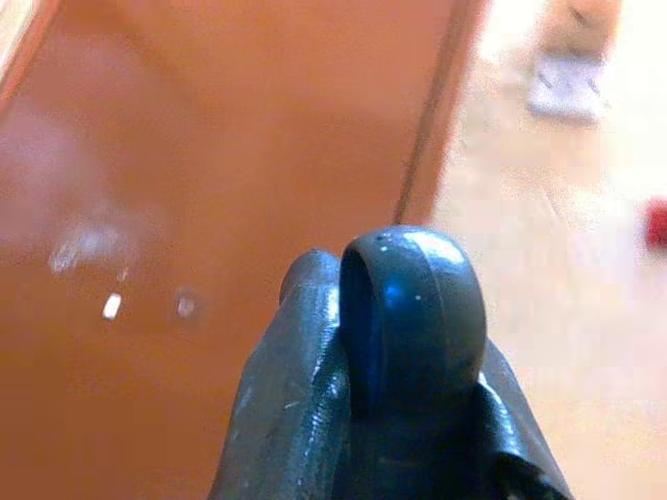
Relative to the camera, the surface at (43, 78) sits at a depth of 87.0 cm.
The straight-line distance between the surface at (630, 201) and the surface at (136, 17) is 93.5 cm.
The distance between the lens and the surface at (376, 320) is 5.8 cm.
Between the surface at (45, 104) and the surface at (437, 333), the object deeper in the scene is the surface at (45, 104).
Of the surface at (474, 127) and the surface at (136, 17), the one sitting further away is the surface at (136, 17).
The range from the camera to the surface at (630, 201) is 53.5 cm.
